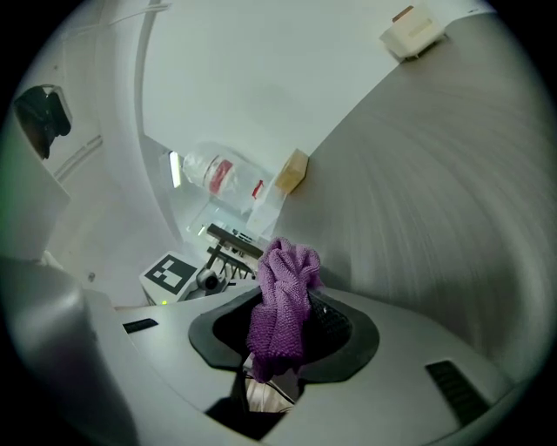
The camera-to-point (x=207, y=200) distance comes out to 418.6 centimeters.
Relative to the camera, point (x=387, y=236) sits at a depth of 11.1 centimeters.
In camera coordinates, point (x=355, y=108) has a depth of 39.4 centimeters.
